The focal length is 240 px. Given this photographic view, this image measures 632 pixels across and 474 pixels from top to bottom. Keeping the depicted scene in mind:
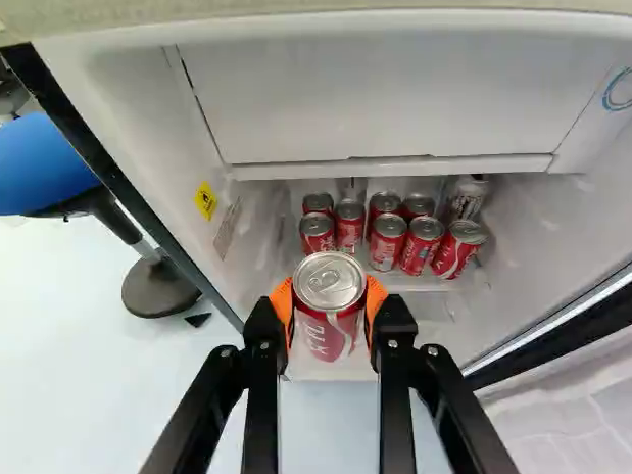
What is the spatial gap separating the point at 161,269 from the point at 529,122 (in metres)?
0.98

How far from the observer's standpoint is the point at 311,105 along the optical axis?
204mm

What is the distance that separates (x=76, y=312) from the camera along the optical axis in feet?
2.83

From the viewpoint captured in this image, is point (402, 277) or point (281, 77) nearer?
point (281, 77)

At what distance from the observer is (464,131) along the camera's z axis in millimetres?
218

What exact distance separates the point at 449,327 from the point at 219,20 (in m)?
0.62

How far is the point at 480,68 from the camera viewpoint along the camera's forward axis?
0.18 meters

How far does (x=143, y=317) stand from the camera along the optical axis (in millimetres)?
768

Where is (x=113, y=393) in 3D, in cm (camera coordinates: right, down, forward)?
(-56.8, 44.1, 67.8)

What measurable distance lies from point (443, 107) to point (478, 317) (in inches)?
16.22

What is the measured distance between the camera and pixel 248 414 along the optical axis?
9.3 cm

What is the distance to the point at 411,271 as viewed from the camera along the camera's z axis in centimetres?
42.2

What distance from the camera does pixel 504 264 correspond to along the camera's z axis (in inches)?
14.66

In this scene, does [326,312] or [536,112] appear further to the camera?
[536,112]

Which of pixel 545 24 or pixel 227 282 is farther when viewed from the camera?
pixel 227 282

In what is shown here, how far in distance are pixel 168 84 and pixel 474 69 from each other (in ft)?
0.73

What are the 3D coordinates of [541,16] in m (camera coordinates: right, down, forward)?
(0.094, -0.092, 0.095)
